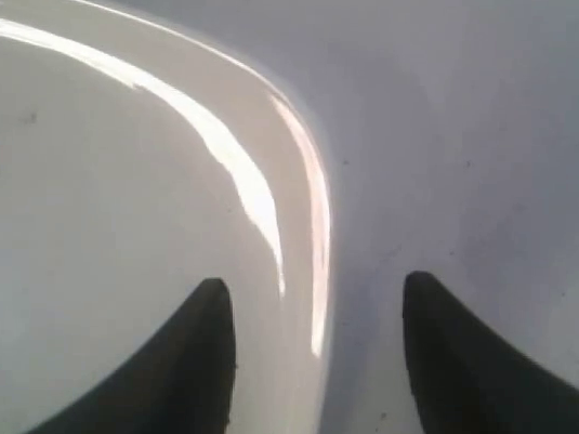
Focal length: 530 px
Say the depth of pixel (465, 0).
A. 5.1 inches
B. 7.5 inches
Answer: A
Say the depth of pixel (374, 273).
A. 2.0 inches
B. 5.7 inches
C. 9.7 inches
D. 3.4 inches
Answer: B
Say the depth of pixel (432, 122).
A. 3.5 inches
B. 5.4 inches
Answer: B
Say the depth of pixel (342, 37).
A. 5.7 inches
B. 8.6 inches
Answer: A
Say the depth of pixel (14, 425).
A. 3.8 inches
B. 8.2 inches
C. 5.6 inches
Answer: B
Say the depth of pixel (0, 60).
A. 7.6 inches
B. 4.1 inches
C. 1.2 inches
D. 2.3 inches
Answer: A
